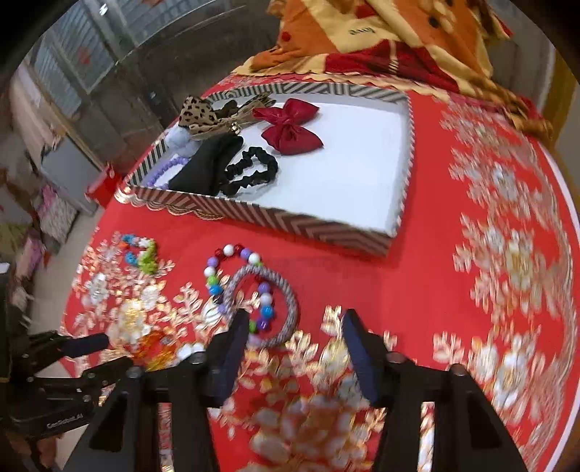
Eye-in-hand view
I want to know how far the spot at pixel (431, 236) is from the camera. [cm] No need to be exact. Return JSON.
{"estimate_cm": 16}
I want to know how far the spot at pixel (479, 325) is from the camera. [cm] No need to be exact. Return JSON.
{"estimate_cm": 12}
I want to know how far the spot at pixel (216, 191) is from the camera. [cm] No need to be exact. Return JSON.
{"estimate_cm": 22}
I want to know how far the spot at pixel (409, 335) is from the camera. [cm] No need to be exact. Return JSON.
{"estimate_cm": 14}
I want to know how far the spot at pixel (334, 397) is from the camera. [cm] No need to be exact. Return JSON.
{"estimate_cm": 13}
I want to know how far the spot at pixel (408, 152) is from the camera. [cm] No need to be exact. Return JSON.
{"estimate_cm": 17}
